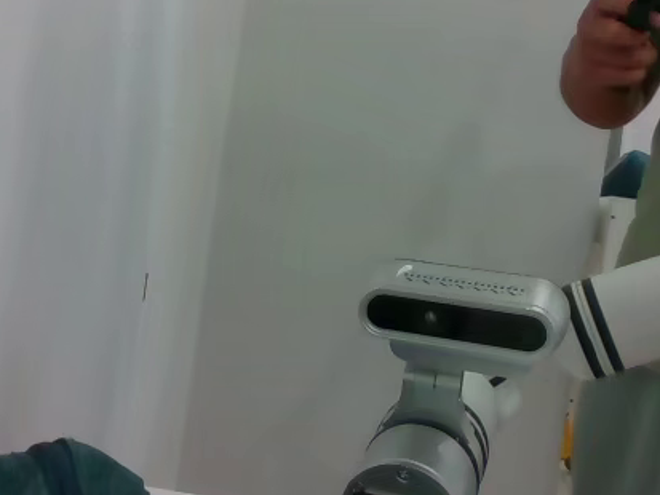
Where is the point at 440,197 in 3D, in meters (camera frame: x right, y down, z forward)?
(0.192, -0.088, 1.696)

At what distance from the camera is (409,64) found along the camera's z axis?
5.524 ft

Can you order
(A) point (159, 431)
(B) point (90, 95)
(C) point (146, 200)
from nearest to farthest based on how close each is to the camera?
(B) point (90, 95)
(C) point (146, 200)
(A) point (159, 431)

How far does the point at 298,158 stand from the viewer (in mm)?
1671

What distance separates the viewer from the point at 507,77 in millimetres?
1695

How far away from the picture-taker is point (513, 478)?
65.62 inches

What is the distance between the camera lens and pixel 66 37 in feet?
3.130

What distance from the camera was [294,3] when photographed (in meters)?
1.666

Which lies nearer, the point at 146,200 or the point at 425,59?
the point at 146,200

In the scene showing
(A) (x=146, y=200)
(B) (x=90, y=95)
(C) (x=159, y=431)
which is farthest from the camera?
(C) (x=159, y=431)

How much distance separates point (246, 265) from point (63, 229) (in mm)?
646

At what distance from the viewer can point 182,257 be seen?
1.480 m

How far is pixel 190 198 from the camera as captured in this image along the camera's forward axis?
148.0 centimetres

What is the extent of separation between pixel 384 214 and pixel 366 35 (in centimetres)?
31.1

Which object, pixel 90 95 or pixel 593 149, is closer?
pixel 90 95

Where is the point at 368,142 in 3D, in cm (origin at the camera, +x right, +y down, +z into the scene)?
(6.6, -18.2, 168.3)

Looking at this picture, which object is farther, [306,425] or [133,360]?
[306,425]

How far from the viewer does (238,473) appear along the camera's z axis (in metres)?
1.681

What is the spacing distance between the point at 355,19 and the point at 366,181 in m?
0.279

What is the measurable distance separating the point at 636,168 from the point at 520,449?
1.958ft

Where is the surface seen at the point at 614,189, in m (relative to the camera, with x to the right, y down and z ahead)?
(0.539, -0.111, 1.868)

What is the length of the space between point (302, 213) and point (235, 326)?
225 mm

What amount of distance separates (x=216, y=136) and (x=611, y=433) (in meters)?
0.823
